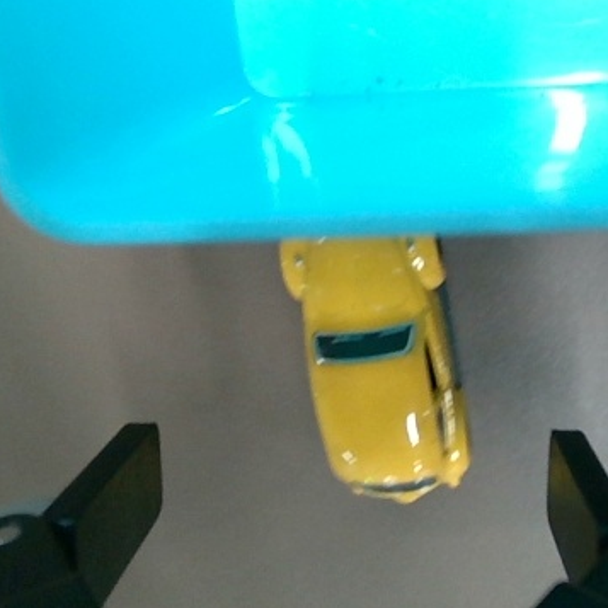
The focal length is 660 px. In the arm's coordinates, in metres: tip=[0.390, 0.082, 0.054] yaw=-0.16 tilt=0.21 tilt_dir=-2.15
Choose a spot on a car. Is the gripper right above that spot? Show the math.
Car: at (377, 378)
Going straight down, the gripper lands at: (369, 405)
Error right in the picture ≈ 0.003 m
Error up in the picture ≈ 0.009 m
Picture right, in the arm's axes = (cos(yaw), sin(yaw)) = (cos(-0.16), sin(-0.16)) = (0.987, -0.159)
Picture up, in the arm's axes = (-sin(yaw), cos(yaw)) = (0.159, 0.987)
Move = error right × picture right + error up × picture up = 0.003 × (0.987, -0.159) + 0.009 × (0.159, 0.987) = (0.004, 0.008) m
Target = tip + move = (0.390, 0.082) + (0.004, 0.008) = (0.394, 0.090) m
Distance to move = √(0.004² + 0.008²) = 0.009 m
Lined up (within 0.02 m)? 0.009 < 0.02, so yes
